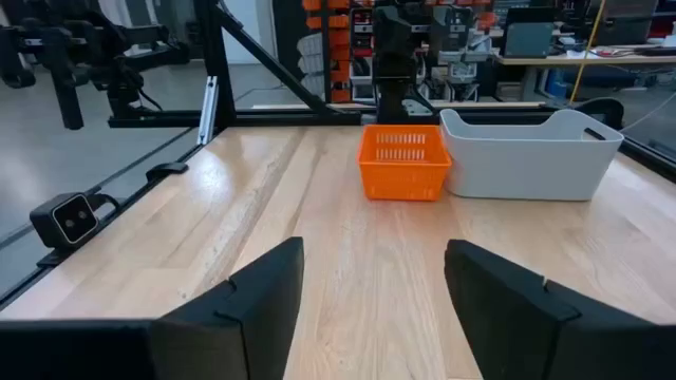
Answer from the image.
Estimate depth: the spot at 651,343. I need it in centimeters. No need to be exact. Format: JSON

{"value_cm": 4}

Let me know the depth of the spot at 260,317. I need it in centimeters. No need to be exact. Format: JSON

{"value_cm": 7}

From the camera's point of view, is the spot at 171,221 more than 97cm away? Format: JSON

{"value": false}

